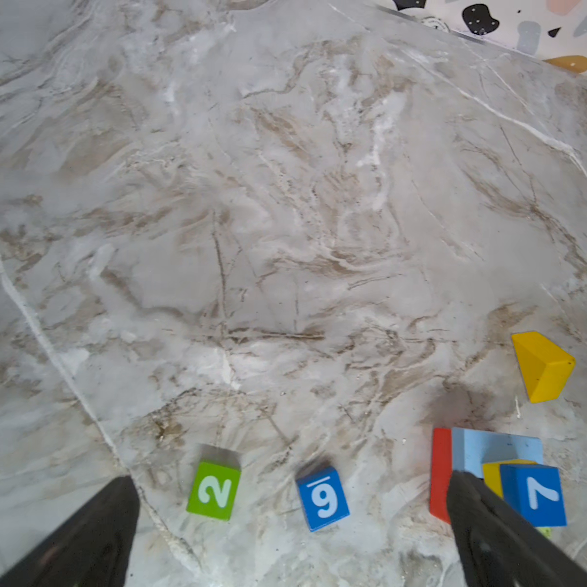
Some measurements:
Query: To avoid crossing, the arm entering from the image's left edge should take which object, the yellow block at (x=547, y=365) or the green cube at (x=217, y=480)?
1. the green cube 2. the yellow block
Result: 1.
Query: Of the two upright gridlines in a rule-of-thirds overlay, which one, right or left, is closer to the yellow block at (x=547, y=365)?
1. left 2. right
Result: 2.
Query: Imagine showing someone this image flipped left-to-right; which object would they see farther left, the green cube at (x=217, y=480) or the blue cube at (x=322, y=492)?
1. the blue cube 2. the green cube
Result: 1.
